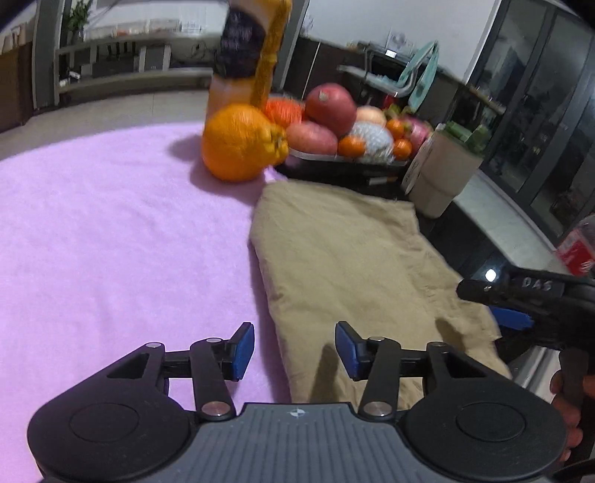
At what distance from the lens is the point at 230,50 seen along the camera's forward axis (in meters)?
0.258

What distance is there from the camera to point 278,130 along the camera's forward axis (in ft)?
0.884

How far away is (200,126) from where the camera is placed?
41.0 centimetres

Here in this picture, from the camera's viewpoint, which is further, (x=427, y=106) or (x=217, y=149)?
(x=427, y=106)

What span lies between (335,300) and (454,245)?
278 mm

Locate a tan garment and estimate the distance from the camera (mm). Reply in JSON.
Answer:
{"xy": [357, 268], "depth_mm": 236}

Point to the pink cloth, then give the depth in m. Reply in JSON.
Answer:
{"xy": [112, 242], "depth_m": 0.212}

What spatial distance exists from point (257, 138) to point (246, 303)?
166 millimetres

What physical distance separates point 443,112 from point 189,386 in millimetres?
2347

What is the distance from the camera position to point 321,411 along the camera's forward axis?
0.063 m

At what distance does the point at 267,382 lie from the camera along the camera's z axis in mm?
174

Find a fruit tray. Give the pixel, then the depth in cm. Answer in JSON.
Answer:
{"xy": [344, 161], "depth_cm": 36.7}

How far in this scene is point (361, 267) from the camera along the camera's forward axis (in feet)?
0.781

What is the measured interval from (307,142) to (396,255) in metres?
0.187

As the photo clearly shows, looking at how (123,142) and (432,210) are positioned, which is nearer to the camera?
(123,142)

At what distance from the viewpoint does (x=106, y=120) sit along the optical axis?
3.735 feet

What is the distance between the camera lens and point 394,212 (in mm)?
294

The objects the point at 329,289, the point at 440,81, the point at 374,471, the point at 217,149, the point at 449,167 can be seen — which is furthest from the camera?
the point at 440,81

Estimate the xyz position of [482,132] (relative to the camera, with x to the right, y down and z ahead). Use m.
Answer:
(0.257, -0.185, 0.291)

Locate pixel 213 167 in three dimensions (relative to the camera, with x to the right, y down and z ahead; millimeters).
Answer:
(-95, -109, 288)
